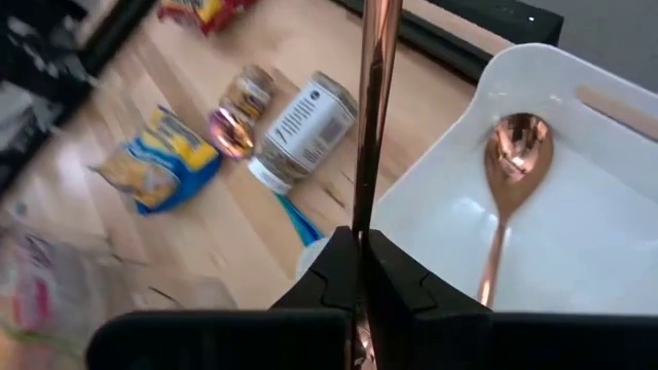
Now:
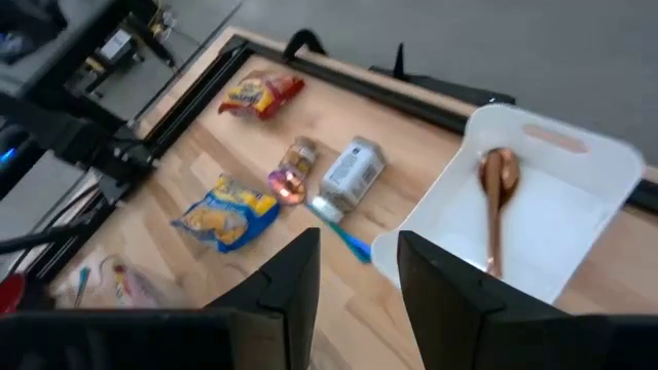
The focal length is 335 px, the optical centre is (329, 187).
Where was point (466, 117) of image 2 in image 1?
[486, 56]
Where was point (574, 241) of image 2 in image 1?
[614, 276]
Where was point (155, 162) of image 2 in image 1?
[92, 81]
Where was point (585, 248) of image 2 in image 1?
[630, 291]
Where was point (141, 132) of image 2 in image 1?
[81, 35]
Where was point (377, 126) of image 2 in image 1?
[357, 56]
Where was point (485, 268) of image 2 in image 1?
[471, 294]
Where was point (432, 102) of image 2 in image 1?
[438, 24]
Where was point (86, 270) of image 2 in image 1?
[23, 209]
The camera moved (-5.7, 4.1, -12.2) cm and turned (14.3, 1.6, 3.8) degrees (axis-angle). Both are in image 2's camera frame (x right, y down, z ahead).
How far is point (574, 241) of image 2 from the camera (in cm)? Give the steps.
Match in image 1: (614, 276)
Lens distortion: small
Corrected for the turn = (614, 276) rotated by (-14.3, -1.6, -3.8) degrees = (633, 349)
Disparity in y = 349 - 241 = 108 px
Pixels from centre = 349 - 187 = 162 px
Depth = (focal length · move down - pixels from centre · move ahead) / disparity = (335 · 4.1 - 162 · (-12.2)) / 108 = (1373.5 - (-1976.4)) / 108 = 3349.9 / 108 = 31.0 cm
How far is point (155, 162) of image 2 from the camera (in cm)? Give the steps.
Match in image 1: (92, 81)
Lens distortion: small
Corrected for the turn = (92, 81) rotated by (-14.3, -1.6, -3.8) degrees = (84, 182)
Disparity in x = 84 - 155 = -71 px
Pixels from centre = 84 - 329 = -245 px
Depth = (focal length · move right - pixels from centre · move ahead) / disparity = (335 · (-5.7) - (-245) · (-12.2)) / (-71) = (-1909.5 - 2989) / (-71) = -4898.5 / (-71) = 69.0 cm
